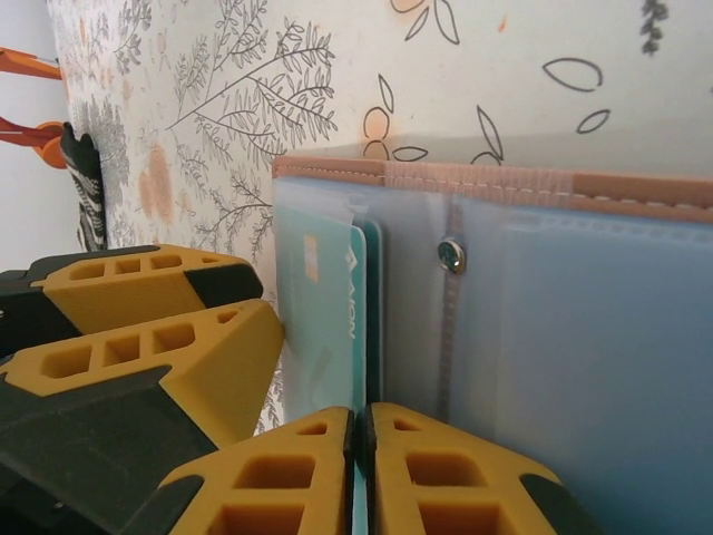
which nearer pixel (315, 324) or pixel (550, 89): pixel (550, 89)
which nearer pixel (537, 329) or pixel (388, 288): pixel (537, 329)
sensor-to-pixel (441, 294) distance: 8.8cm
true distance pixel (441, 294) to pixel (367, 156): 4.1cm
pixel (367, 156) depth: 10.8cm
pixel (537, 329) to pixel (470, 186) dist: 2.8cm
